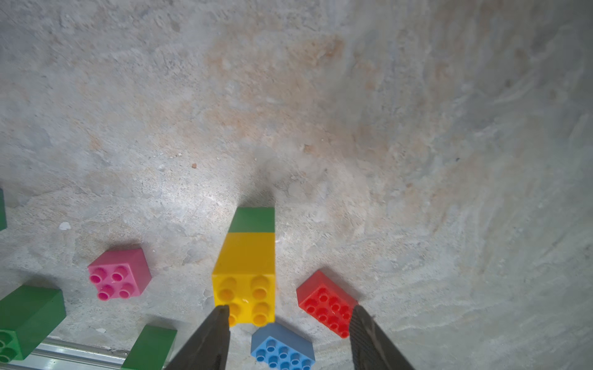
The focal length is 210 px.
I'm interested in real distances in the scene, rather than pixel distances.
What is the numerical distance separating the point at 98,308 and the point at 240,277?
0.196 m

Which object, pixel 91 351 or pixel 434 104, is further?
pixel 91 351

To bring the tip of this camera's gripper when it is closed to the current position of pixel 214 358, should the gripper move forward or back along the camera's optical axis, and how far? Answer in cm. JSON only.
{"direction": "back", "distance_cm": 1.7}

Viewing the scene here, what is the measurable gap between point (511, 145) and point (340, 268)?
0.176m

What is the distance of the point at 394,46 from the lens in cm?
14.3

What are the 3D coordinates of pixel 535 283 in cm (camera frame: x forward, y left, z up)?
(23.3, -27.7, -9.2)

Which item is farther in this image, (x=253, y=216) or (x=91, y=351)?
(x=91, y=351)

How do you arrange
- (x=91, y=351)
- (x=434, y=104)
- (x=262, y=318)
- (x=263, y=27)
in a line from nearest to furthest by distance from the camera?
(x=262, y=318) → (x=263, y=27) → (x=434, y=104) → (x=91, y=351)

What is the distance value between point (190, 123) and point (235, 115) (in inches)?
1.30

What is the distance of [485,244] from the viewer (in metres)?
0.208

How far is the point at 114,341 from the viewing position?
0.709ft

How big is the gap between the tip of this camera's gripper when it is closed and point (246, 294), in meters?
0.025

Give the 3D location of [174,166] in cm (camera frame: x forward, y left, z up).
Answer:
(15.9, 8.7, 2.0)

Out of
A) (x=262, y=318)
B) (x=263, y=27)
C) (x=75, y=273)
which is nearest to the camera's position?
(x=262, y=318)

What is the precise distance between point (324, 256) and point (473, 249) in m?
0.153

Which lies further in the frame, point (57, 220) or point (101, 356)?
point (101, 356)

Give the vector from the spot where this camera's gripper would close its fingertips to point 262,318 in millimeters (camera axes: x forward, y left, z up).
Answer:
(17, 14, -11)

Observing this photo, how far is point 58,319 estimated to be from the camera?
192mm

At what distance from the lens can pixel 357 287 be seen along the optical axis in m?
0.216

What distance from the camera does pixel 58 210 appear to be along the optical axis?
0.164 m

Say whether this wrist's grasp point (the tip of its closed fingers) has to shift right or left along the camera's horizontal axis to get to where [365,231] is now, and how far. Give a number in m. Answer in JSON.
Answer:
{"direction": "right", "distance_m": 0.071}

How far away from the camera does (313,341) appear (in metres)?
0.239

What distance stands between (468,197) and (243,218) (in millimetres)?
200

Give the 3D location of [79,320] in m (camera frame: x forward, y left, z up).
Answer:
(0.204, 0.205, -0.115)

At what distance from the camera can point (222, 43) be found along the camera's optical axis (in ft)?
0.442

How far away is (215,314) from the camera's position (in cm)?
8.7

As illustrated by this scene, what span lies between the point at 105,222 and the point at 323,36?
21.2cm
